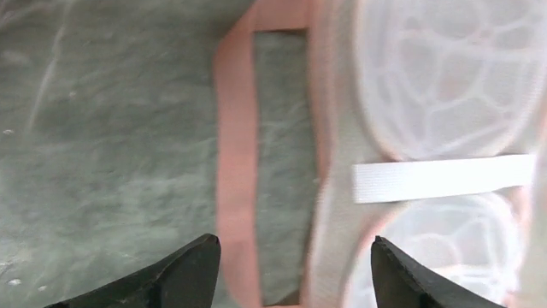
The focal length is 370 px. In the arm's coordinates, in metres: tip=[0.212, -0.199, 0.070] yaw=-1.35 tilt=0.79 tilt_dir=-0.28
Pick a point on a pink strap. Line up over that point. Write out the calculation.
Pink strap: at (279, 12)
Going straight down, the gripper lands at: (250, 208)
Error right in the image ≈ 0.016 m
Error up in the image ≈ 0.101 m
Image right, in the arm's axes = (cos(yaw), sin(yaw)) = (cos(-1.35), sin(-1.35)) = (0.219, -0.976)
Image up, in the arm's axes = (-sin(yaw), cos(yaw)) = (0.976, 0.219)
Move = error right × image right + error up × image up = 0.016 × (0.219, -0.976) + 0.101 × (0.976, 0.219) = (0.102, 0.007) m
Goal = tip + move = (0.212, -0.199) + (0.102, 0.007) = (0.314, -0.192) m
Length of the move = √(0.102² + 0.007²) = 0.102 m
Lined up before the move (within 0.02 m)? 0.102 ≥ 0.02, so no
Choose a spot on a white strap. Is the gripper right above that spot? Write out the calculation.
White strap: at (399, 180)
Going straight down, the gripper lands at: (250, 208)
Error right in the image ≈ 0.081 m
Error up in the image ≈ 0.015 m
Image right, in the arm's axes = (cos(yaw), sin(yaw)) = (cos(-1.35), sin(-1.35)) = (0.219, -0.976)
Image up, in the arm's axes = (-sin(yaw), cos(yaw)) = (0.976, 0.219)
Move = error right × image right + error up × image up = 0.081 × (0.219, -0.976) + 0.015 × (0.976, 0.219) = (0.032, -0.076) m
Goal = tip + move = (0.212, -0.199) + (0.032, -0.076) = (0.244, -0.275) m
Length of the move = √(0.032² + (-0.076)²) = 0.082 m
Lined up (within 0.02 m)? 0.082 ≥ 0.02, so no
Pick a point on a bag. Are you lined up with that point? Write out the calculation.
Bag: at (490, 92)
Going straight down, the gripper lands at: (250, 208)
Error right in the image ≈ 0.153 m
Error up in the image ≈ 0.066 m
Image right, in the arm's axes = (cos(yaw), sin(yaw)) = (cos(-1.35), sin(-1.35)) = (0.219, -0.976)
Image up, in the arm's axes = (-sin(yaw), cos(yaw)) = (0.976, 0.219)
Move = error right × image right + error up × image up = 0.153 × (0.219, -0.976) + 0.066 × (0.976, 0.219) = (0.098, -0.135) m
Goal = tip + move = (0.212, -0.199) + (0.098, -0.135) = (0.310, -0.334) m
Length of the move = √(0.098² + (-0.135)²) = 0.167 m
Lined up (within 0.02 m)? 0.167 ≥ 0.02, so no
